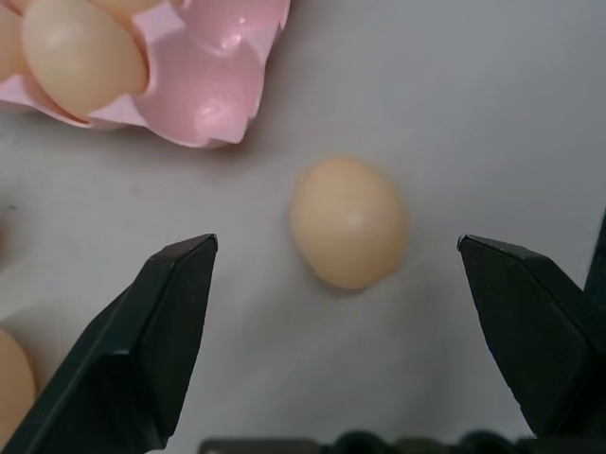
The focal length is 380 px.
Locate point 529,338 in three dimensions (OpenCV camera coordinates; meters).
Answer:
(0.044, 0.022, 0.072)

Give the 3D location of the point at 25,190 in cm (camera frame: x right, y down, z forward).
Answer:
(-11.2, -1.6, 14.9)

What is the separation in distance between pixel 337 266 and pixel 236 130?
0.058 metres

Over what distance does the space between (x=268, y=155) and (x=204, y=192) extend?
2.9 cm

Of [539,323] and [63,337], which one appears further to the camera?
[63,337]

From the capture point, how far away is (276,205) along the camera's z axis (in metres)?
0.141

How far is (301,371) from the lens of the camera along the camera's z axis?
114mm

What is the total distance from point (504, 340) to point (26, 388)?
0.437ft

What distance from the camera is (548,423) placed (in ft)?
0.219

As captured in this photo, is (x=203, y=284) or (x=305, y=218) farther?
(x=305, y=218)

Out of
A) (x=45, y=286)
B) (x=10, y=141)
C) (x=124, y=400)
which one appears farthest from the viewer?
(x=10, y=141)

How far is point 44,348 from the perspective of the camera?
12.6cm

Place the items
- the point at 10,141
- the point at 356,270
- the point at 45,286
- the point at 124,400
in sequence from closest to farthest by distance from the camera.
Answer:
1. the point at 124,400
2. the point at 356,270
3. the point at 45,286
4. the point at 10,141

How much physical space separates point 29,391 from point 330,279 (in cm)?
9.8

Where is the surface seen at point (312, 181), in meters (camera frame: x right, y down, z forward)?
(0.003, -0.016, 0.123)

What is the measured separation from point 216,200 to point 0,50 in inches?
3.73

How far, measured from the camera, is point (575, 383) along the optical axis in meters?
0.061

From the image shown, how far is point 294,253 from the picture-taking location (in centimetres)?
13.2

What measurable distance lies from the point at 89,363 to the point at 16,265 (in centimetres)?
11.0

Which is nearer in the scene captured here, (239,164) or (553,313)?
(553,313)

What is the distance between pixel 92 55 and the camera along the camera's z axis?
12.9cm

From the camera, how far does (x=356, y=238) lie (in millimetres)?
111

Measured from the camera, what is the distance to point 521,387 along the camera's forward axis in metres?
0.075
